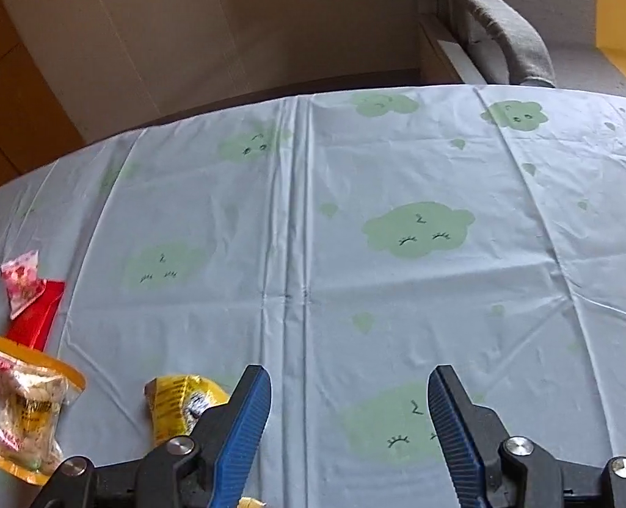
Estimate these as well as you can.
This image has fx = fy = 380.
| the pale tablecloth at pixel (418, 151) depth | 27.7 cm |
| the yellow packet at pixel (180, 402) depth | 16.8 cm |
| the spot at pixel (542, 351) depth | 17.3 cm |
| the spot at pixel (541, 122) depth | 27.4 cm |
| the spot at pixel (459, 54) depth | 74.4 cm |
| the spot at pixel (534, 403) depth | 15.9 cm |
